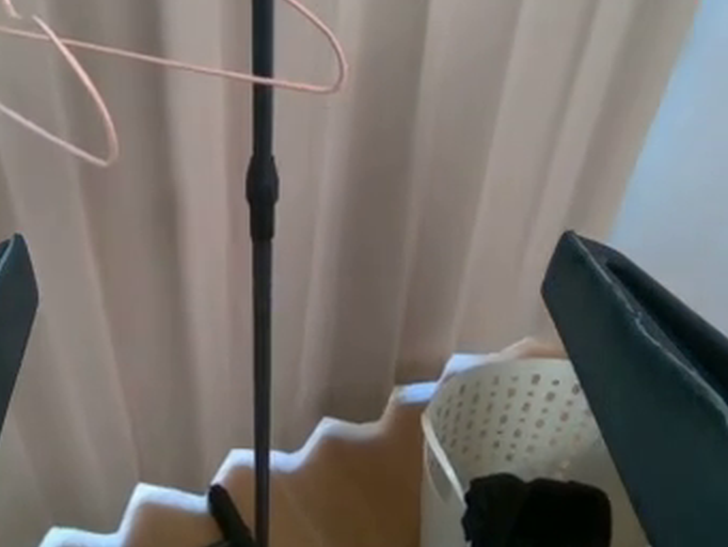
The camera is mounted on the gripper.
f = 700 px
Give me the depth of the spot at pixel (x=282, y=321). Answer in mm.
about 1220 mm
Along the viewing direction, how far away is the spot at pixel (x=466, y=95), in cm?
about 116.0 cm
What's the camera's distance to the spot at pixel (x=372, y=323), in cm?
about 136.3 cm
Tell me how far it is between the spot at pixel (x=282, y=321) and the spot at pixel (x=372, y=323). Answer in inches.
about 8.3 in
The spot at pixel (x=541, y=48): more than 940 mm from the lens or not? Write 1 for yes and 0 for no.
1
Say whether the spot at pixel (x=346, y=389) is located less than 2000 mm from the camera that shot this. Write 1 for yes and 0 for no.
1
